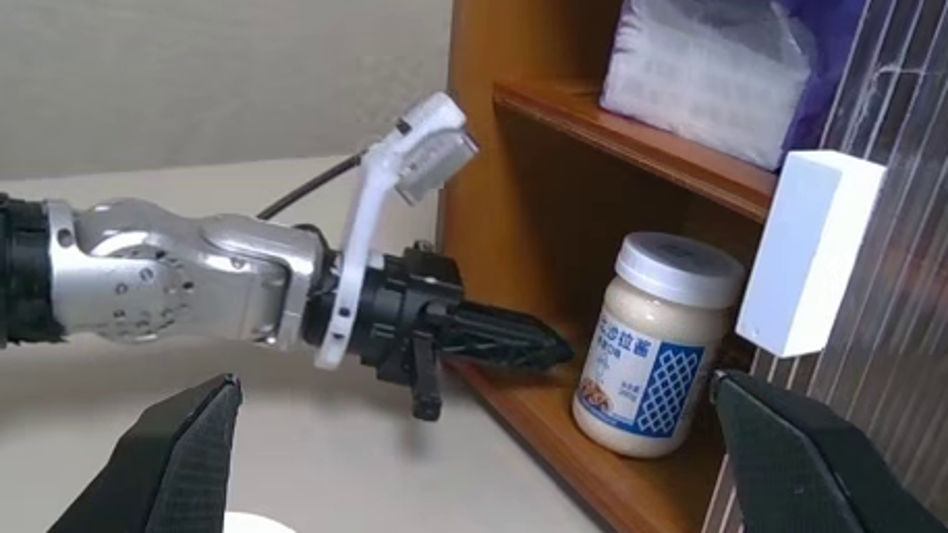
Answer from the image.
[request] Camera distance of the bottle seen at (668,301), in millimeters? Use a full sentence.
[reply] The depth of the bottle seen at (668,301) is 339 mm.
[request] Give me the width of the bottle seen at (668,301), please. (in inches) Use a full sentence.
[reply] A grasp on the bottle seen at (668,301) requires a jaw opening of about 2.0 in.
